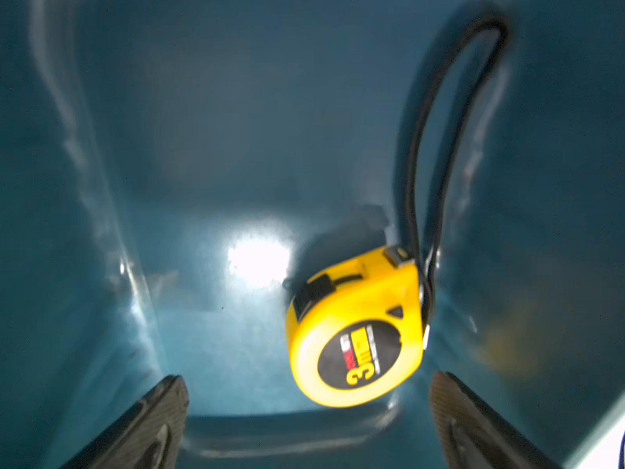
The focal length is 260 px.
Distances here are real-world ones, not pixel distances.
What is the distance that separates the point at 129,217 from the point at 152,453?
7.1 cm

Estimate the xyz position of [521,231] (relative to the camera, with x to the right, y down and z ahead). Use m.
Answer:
(0.070, -0.001, 0.094)

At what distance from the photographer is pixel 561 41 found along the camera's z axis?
0.249 ft

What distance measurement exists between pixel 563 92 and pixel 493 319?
0.073m

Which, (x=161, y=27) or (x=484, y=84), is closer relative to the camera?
(x=161, y=27)

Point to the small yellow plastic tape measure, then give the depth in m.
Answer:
[355,337], 0.099 m

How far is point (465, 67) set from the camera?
0.086m

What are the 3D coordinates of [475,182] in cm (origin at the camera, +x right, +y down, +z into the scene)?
(6.2, -1.8, 10.4)

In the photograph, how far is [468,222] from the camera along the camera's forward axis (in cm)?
10.9

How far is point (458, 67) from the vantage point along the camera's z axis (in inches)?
3.39

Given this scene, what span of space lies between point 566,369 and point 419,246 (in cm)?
5.4

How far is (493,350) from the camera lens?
10.7cm

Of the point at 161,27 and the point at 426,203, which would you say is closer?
the point at 161,27

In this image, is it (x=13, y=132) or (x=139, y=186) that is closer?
(x=13, y=132)

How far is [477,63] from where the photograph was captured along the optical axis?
0.087 meters

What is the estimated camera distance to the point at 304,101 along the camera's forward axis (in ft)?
0.272

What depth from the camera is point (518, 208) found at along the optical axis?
0.307ft

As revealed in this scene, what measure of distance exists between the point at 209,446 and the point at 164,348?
7.7 cm
